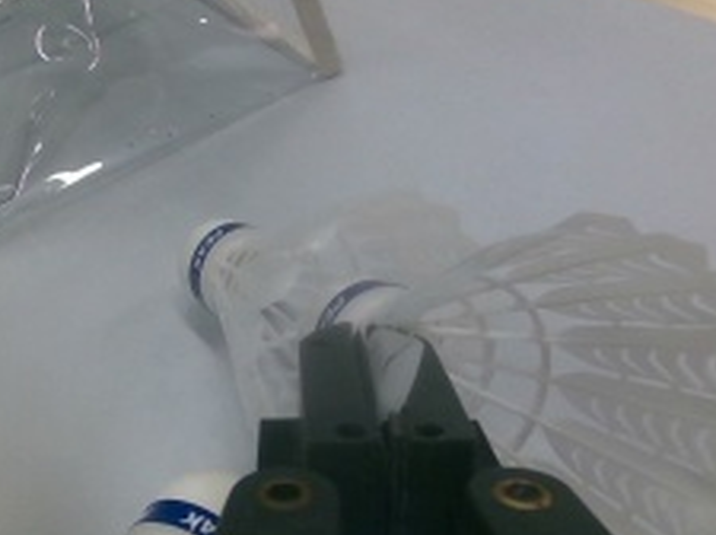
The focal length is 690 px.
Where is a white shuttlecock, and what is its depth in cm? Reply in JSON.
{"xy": [262, 275], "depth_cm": 16.0}
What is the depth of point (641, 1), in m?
0.287
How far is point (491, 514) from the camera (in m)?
0.069
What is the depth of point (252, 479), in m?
0.076
